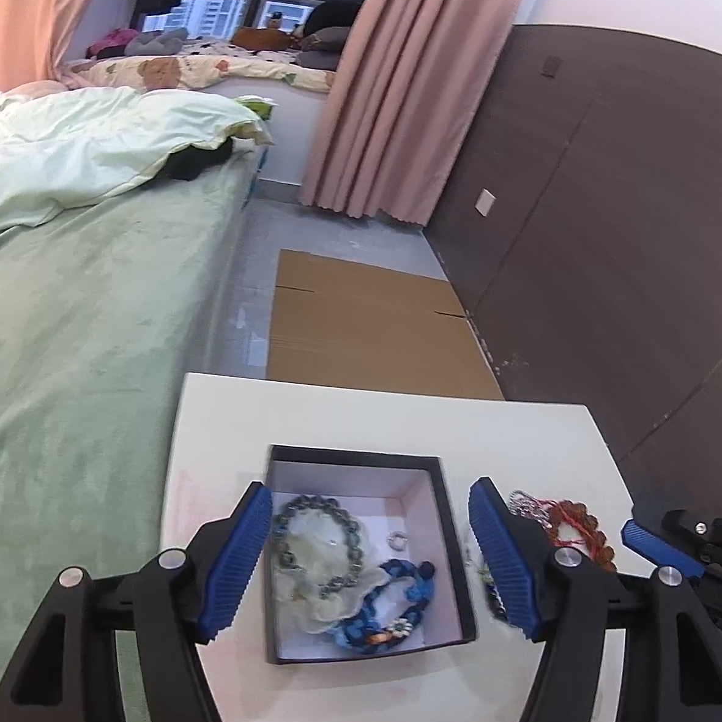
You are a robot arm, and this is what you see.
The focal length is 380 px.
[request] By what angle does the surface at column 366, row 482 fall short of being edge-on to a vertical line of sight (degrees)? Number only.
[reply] 0
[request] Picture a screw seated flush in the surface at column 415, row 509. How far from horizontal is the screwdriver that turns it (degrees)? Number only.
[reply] 0
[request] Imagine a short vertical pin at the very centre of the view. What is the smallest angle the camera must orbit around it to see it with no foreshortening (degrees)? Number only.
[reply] 42
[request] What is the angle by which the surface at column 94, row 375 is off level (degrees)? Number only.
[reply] 0
